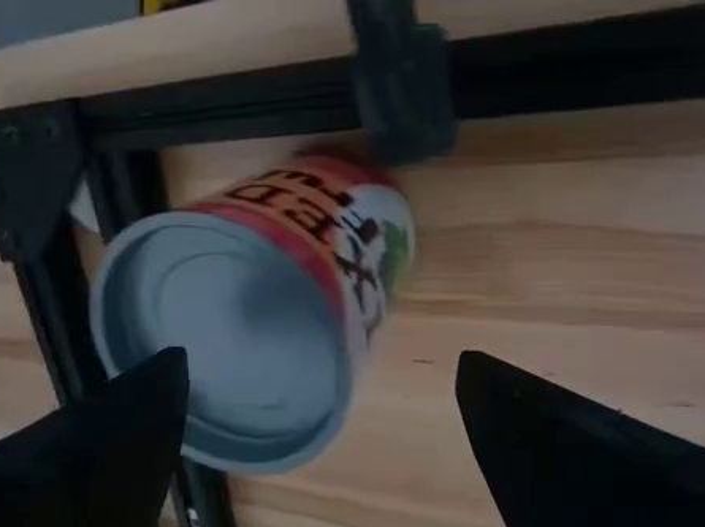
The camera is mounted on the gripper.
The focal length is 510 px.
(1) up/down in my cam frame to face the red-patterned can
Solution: up
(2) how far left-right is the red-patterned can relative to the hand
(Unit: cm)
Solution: left 1.8cm
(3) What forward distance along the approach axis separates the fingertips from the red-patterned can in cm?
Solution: 0.8cm
